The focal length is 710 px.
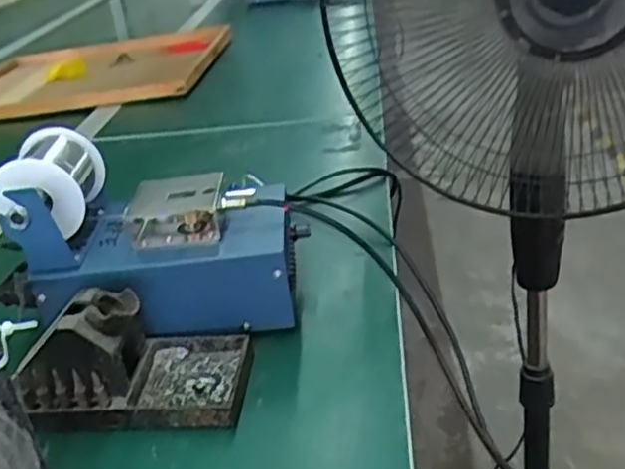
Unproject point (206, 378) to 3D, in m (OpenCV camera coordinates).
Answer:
(-0.069, 0.094, 0.459)

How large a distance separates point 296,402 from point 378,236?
0.684 ft

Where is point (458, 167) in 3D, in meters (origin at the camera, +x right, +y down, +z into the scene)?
(0.132, -0.061, 0.648)

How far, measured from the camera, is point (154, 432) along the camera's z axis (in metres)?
0.427

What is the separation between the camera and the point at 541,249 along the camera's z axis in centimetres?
88.6

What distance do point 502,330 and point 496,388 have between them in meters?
0.275

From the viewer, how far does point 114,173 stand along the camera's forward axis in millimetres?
914

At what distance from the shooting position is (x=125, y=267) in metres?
0.479

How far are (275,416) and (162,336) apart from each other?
10.9cm

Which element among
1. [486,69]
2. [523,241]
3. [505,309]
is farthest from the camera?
[505,309]

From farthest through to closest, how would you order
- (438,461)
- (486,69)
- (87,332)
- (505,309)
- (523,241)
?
(505,309), (438,461), (523,241), (486,69), (87,332)

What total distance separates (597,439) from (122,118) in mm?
1052

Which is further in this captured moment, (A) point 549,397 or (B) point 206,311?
(A) point 549,397

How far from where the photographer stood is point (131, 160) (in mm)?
903

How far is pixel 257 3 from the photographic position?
6.119 feet

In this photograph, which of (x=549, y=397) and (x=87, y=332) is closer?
(x=87, y=332)

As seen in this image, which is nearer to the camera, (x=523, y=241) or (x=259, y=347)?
(x=259, y=347)

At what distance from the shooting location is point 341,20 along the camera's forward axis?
2.118 feet

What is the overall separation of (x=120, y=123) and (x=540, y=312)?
72.9 cm

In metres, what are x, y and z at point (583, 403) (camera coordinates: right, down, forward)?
(0.567, 0.353, 1.489)

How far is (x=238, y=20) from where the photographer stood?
201.5cm

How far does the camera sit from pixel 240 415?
433mm

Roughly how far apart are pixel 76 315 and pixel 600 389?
54.91 inches
